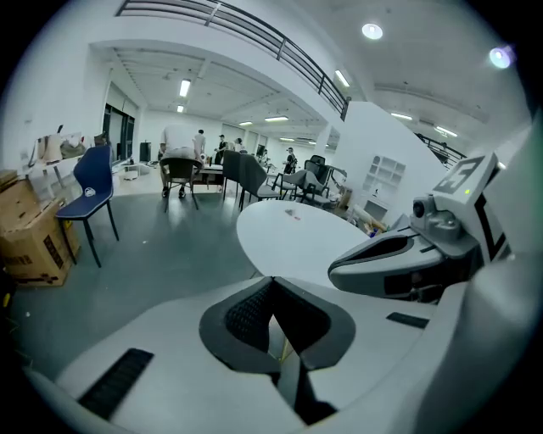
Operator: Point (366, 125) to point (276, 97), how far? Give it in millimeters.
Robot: 3019 millimeters
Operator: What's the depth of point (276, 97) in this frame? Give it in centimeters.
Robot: 283.5 centimeters
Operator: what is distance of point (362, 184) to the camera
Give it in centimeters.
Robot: 348.1 centimeters
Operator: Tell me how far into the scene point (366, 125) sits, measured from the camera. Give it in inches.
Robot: 122.6 inches
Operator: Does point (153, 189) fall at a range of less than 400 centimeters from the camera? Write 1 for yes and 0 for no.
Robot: 1
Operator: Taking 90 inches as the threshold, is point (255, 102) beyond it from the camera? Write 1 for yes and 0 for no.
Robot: 1
